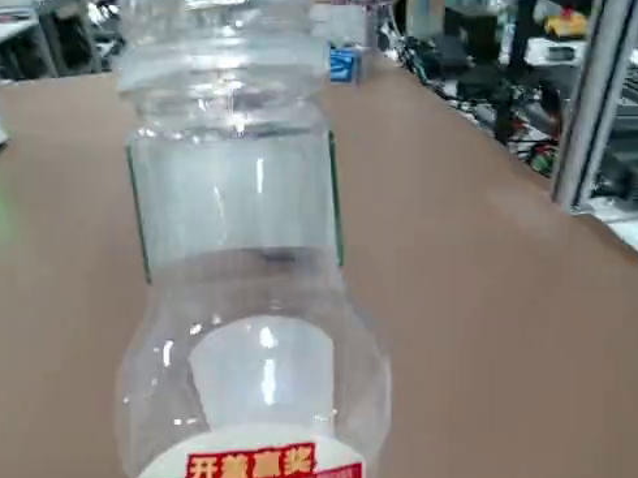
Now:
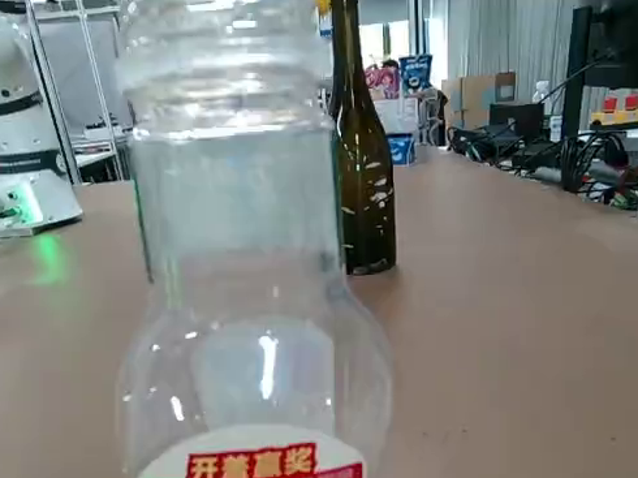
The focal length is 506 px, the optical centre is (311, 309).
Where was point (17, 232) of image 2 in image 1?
out of view
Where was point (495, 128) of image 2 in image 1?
[446, 40]
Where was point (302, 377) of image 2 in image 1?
moved
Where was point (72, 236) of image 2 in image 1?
[3, 171]
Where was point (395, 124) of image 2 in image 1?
[341, 32]
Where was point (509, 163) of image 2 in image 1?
[453, 90]
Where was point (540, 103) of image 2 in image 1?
[494, 15]
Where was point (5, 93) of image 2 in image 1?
out of view
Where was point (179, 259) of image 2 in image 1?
moved
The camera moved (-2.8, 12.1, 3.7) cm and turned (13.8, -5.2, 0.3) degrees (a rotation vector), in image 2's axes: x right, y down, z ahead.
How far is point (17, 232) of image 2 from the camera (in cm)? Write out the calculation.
Same point in image 1: out of view, so can't triangulate
Depth by eye ≈ 97.7 cm
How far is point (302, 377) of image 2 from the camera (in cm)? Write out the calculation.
Same point in image 1: it moved, so can't triangulate
Depth by eye ≈ 9.2 cm
